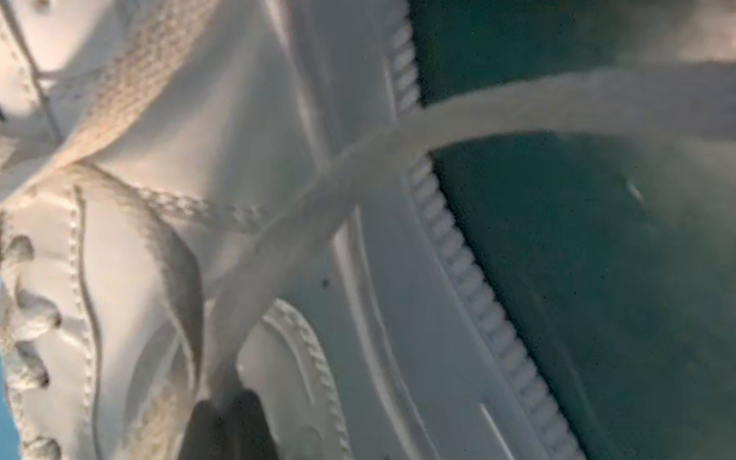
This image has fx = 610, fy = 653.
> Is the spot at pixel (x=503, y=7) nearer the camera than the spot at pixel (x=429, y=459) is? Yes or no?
Yes.
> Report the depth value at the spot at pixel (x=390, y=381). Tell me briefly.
Estimated at 0.140 m.
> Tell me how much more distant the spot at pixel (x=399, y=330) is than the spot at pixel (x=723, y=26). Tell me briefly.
0.060 m behind.
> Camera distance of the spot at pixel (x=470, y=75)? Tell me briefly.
It's 0.117 m away.
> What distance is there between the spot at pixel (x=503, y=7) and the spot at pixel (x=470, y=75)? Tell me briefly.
Straight line: 0.018 m.
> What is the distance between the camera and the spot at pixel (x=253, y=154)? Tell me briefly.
The depth is 0.101 m.
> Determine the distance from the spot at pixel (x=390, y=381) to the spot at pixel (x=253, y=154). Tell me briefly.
Looks like 0.059 m.
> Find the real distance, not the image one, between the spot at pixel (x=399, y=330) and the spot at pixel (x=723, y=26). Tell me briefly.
About 0.081 m.
